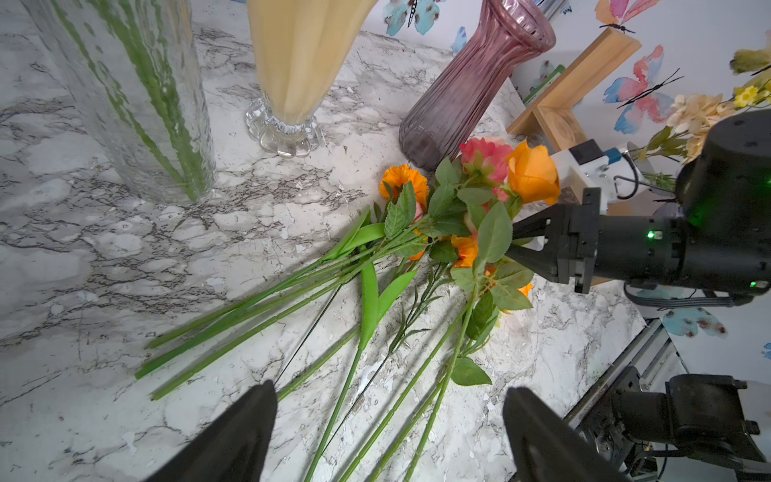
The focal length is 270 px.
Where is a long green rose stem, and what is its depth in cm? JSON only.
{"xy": [475, 295], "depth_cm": 32.8}
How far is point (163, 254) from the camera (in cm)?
25.5
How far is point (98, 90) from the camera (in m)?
0.166
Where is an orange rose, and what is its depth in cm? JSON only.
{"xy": [534, 178], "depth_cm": 26.9}
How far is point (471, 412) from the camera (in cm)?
33.5
